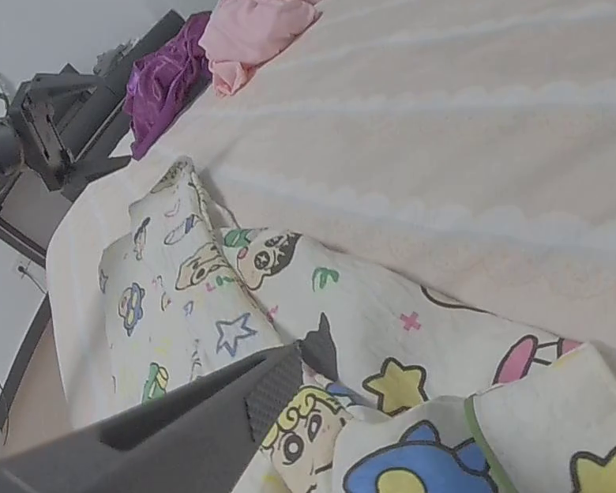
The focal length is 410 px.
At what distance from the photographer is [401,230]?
196mm

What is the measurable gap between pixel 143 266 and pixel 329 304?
241 millimetres

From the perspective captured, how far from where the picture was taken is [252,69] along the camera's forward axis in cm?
59.0

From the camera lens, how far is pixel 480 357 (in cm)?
13.1

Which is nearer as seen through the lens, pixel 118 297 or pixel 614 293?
pixel 614 293

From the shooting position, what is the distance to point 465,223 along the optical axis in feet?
0.554

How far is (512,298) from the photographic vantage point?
135mm

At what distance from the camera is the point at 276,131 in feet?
1.212

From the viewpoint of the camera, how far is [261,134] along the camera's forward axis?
1.289 ft

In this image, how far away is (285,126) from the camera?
0.362 m

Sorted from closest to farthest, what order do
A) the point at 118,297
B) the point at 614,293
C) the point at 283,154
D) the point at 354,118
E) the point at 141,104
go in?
the point at 614,293
the point at 354,118
the point at 283,154
the point at 118,297
the point at 141,104

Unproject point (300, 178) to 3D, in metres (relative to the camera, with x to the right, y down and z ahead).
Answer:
(-0.006, -0.047, 0.298)

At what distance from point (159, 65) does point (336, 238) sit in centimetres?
67.1

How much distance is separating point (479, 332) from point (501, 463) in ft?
0.162

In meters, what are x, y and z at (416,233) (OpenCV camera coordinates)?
(0.049, -0.005, 0.188)

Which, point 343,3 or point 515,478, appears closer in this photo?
point 515,478

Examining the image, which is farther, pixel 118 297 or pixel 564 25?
pixel 118 297

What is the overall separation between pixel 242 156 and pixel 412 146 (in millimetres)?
214

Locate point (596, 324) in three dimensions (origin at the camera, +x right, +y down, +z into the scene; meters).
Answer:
(0.086, 0.029, 0.108)

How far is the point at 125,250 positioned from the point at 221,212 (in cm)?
14.0

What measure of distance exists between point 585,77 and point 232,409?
19.8 cm

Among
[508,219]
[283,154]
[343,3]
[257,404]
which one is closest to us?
[257,404]

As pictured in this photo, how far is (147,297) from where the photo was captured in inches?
13.98
